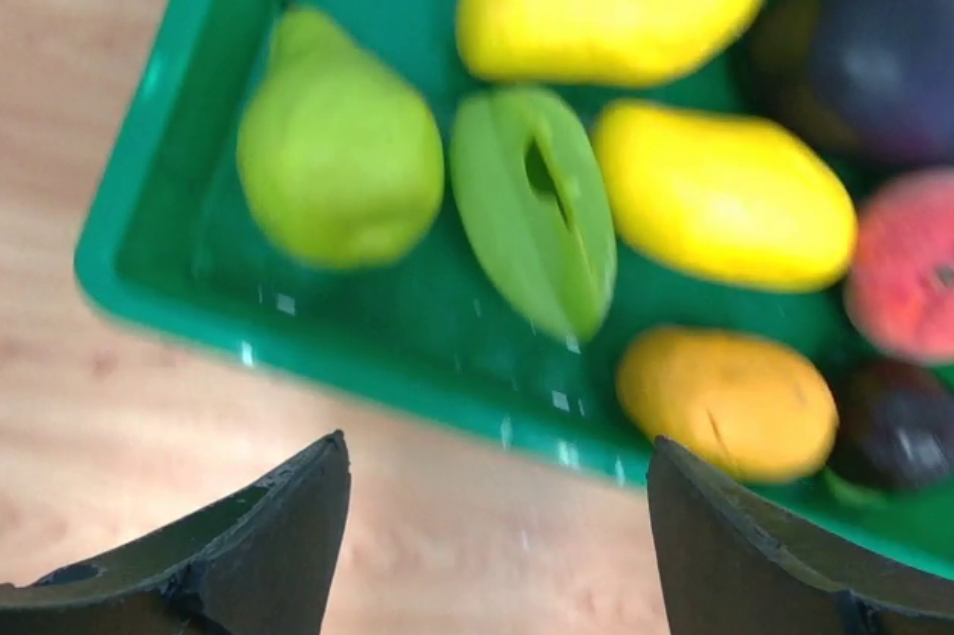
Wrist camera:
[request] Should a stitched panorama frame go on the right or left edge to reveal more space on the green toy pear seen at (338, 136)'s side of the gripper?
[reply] Left
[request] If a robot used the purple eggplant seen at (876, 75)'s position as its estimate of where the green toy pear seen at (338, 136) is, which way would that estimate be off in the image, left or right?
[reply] Right
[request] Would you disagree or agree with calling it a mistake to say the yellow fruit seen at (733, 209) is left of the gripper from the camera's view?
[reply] Agree
